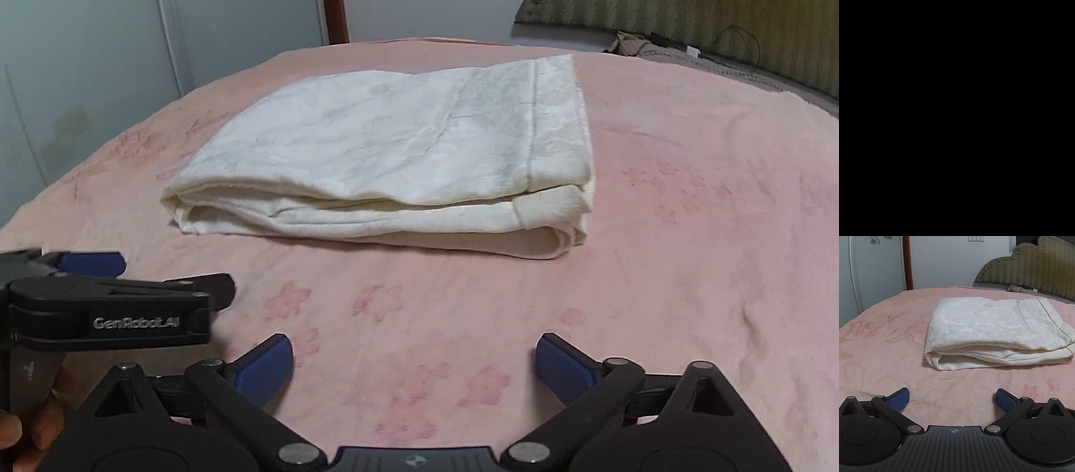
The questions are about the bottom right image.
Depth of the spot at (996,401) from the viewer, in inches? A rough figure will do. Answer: 5 inches.
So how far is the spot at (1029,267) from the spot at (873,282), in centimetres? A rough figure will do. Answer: 153 centimetres.
